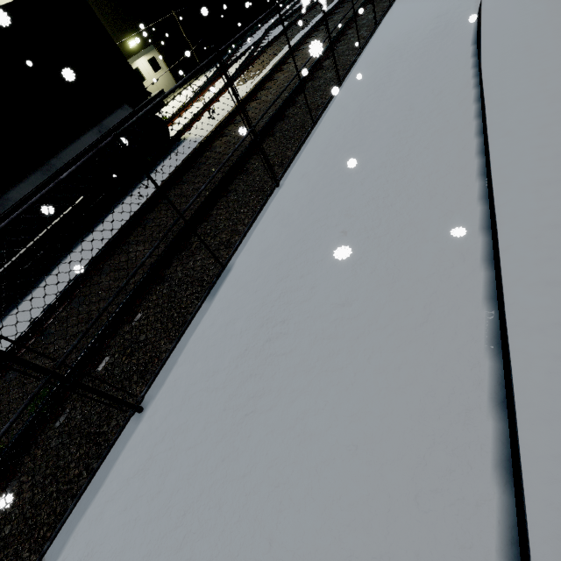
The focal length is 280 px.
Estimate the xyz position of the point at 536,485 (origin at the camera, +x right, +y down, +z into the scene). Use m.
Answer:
(1.46, 1.17, 1.60)

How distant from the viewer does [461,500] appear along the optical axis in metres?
2.01

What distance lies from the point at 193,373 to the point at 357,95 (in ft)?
22.2

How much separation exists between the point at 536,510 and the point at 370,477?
3.51 feet

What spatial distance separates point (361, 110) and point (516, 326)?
5.38 m

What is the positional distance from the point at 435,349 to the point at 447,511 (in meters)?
1.25

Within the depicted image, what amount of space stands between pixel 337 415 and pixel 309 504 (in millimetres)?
737

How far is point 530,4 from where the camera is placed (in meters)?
5.45

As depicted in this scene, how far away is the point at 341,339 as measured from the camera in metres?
3.15

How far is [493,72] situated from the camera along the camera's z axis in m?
4.46

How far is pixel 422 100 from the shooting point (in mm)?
5750

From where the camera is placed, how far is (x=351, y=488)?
7.55ft

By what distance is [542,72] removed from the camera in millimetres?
3955

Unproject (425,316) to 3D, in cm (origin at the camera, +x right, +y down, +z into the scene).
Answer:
(152, 38, 295)

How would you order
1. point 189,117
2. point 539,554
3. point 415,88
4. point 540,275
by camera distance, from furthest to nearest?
point 189,117, point 415,88, point 540,275, point 539,554

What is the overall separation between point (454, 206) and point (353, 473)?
3.39 metres

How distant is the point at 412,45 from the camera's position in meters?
7.32

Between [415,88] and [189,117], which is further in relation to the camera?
[189,117]

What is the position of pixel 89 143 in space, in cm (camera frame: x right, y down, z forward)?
(-482, -347, 709)

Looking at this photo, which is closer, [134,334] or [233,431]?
[233,431]

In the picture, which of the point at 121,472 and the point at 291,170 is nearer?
the point at 121,472

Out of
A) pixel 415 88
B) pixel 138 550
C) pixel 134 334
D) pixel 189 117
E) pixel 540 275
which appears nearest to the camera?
pixel 540 275

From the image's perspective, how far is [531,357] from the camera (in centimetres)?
198
